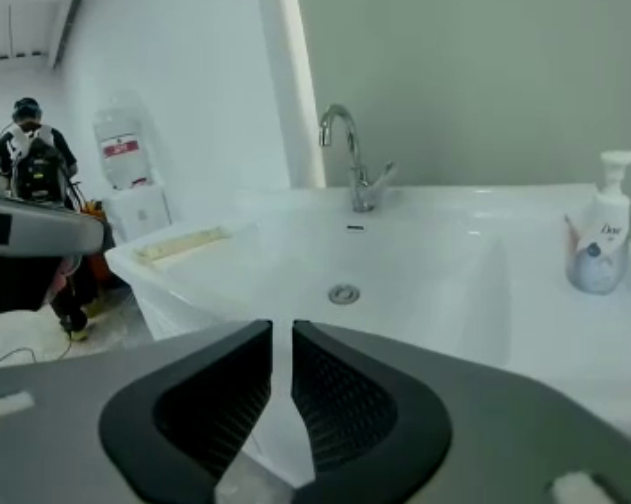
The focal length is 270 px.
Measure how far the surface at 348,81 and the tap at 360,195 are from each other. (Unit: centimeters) around 37.6 centimeters
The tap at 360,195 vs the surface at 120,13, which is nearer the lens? the tap at 360,195
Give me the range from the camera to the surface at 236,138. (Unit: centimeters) around 83.6 centimeters
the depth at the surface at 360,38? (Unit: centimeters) around 60.8 centimeters
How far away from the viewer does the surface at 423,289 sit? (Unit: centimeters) around 54.4 centimeters
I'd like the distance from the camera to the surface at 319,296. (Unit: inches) around 24.1 inches
